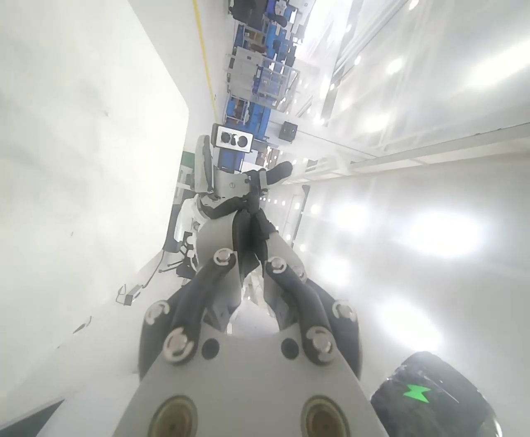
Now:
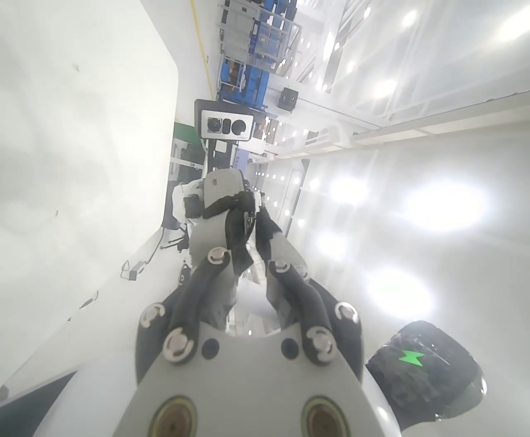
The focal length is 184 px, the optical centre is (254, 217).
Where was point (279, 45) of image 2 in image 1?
[279, 86]
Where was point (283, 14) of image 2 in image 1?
[283, 61]
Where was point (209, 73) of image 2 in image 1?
[216, 109]
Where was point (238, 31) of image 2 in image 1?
[243, 74]
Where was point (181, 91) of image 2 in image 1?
[190, 124]
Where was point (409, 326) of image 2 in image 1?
[413, 357]
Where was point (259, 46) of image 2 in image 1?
[262, 87]
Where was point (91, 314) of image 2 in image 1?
[81, 341]
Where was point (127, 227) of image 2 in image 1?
[131, 247]
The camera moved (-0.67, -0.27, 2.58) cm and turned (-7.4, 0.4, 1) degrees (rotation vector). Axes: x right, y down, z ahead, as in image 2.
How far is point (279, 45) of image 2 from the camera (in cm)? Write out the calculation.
Match in image 1: (279, 86)
Lens distortion: small
With the camera's turn undone = (279, 86) rotated by (7.4, -0.4, -1) degrees = (278, 46)
Parallax in x = 278 - 279 = -1 px, too small to triangulate
Estimated depth: about 440.3 cm
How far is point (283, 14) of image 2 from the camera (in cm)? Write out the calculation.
Match in image 1: (283, 61)
Lens distortion: small
With the camera's turn undone = (283, 61) rotated by (7.4, -0.4, -1) degrees = (282, 14)
Parallax in x = 282 - 283 = -1 px, too small to triangulate
Estimated depth: about 429.0 cm
